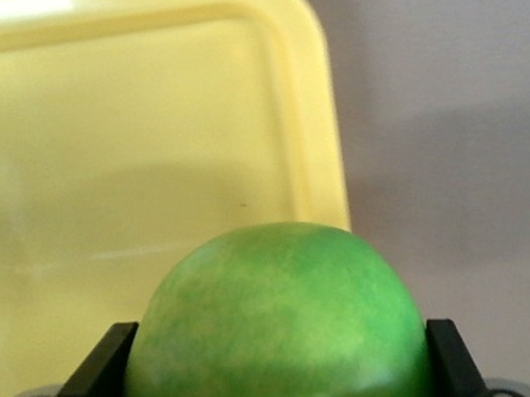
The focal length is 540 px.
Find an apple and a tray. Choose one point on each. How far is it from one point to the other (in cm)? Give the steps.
Apple: pixel (280, 350), depth ≈ 11.7 cm
Tray: pixel (69, 136), depth ≈ 24.3 cm
Offset in the image plane ≈ 11.5 cm
Depth offset = 24.3 - 11.7 = 12.6 cm
Total distance = √(offset in the image plane² + depth offset²) = √(11.5² + 12.6²) = 17.1 cm
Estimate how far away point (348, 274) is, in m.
0.13
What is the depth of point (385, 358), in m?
0.12
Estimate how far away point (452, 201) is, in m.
0.26
